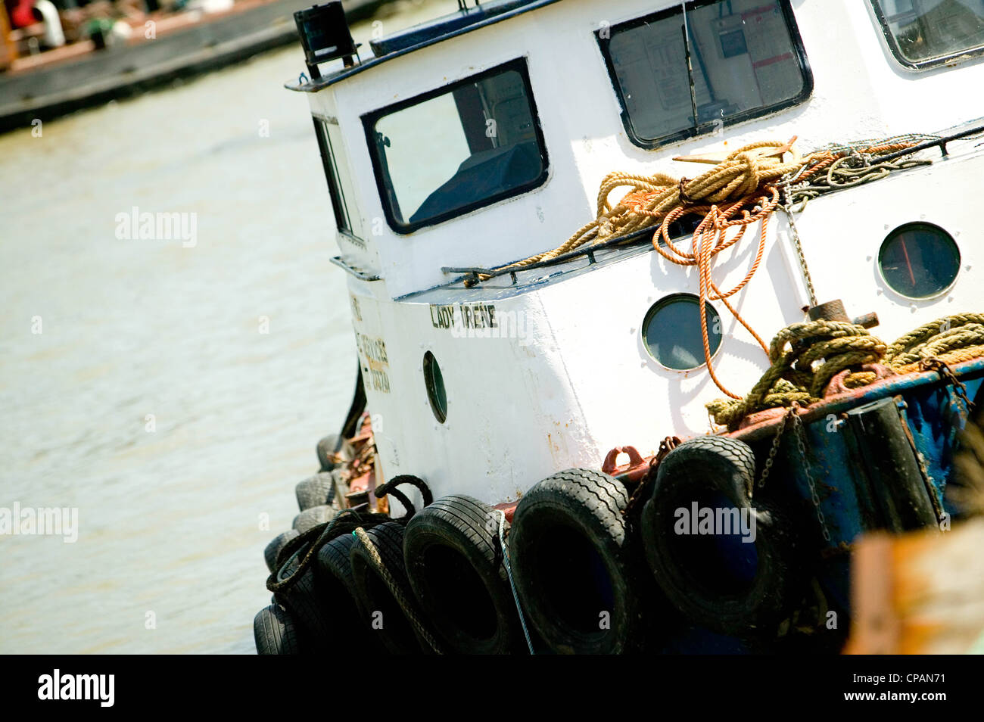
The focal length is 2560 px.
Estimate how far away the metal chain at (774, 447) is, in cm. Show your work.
Endpoints: (796, 404), (756, 488)
Actual size ≈ 35.2 cm
Size in pixels = √((796 - 756)² + (488 - 404)²) = 93 px
Depth = focal length × actual size / size in pixels = 2560 × 35.2 / 93 = 968.9 cm
